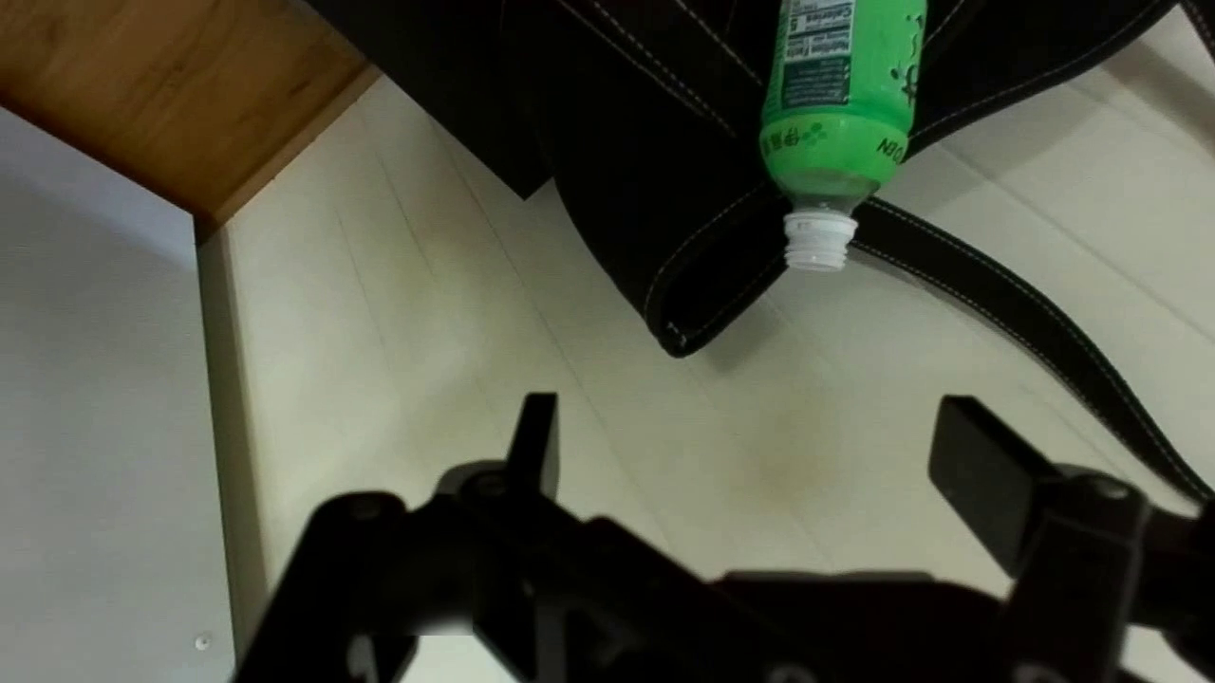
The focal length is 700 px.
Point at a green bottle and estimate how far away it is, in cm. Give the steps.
Position in the image: (846, 66)
Edge pixels: (761, 122), (910, 140)
Apparent size = sqrt((910 - 761)**2 + (140 - 122)**2) = 150 px
Physical size ~ 6.4 cm
Depth = focal length * physical size / apparent size = 700 * 6.4 / 150 = 29.9 cm
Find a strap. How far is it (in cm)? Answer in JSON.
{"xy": [998, 293], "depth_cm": 43.6}
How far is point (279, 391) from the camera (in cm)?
79.3
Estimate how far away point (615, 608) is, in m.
0.08
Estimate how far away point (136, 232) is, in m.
0.83
